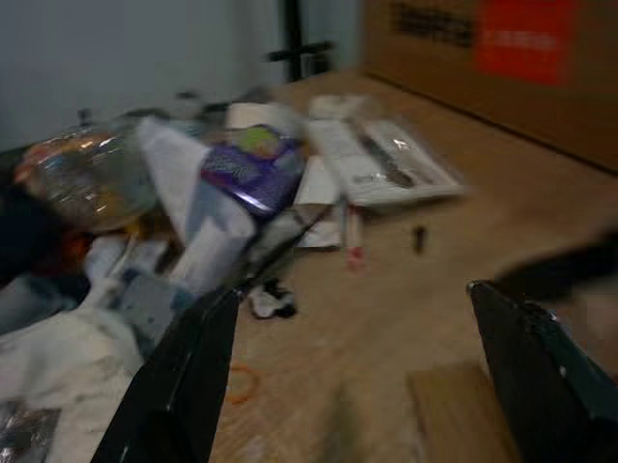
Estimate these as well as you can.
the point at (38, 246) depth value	10.2 in
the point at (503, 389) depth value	3.4 in
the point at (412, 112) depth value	22.0 in
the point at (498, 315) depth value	3.7 in
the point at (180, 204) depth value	10.5 in
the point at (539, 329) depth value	3.1 in
